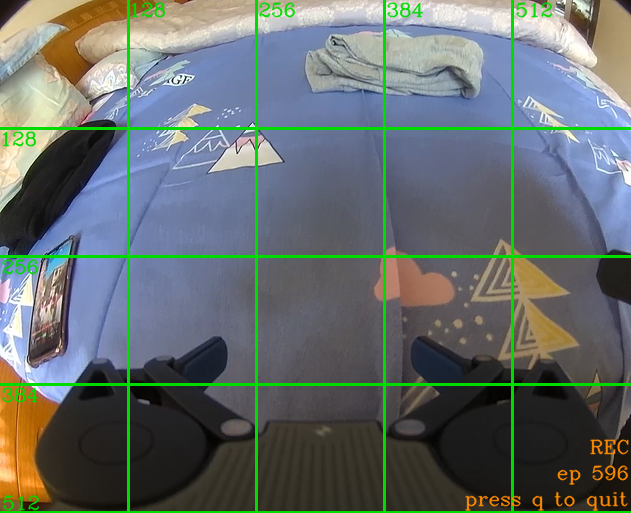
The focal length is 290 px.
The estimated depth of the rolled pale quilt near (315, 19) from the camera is 0.57 m.
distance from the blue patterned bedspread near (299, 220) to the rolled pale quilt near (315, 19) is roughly 0.72 m
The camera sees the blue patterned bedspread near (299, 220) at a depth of 0.24 m.
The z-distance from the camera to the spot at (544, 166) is 0.25 m.
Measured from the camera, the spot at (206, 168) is 0.30 m away.
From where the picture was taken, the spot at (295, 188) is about 0.26 m away.
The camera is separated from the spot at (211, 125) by 0.35 m.
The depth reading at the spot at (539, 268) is 0.19 m.
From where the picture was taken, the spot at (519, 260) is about 0.19 m away.
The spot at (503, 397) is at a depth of 0.08 m.
